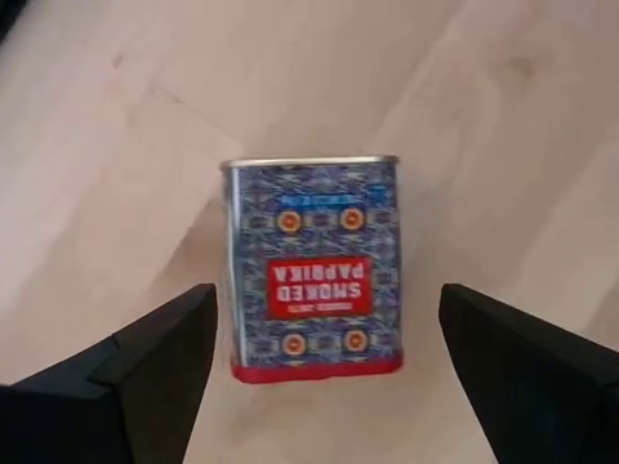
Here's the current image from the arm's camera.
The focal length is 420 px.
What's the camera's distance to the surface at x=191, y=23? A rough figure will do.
about 18 cm
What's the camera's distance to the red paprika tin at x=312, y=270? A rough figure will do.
about 15 cm
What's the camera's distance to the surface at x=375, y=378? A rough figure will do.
about 20 cm
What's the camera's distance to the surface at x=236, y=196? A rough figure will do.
about 14 cm
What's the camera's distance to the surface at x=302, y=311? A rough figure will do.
about 15 cm
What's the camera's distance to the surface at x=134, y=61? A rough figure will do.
about 18 cm
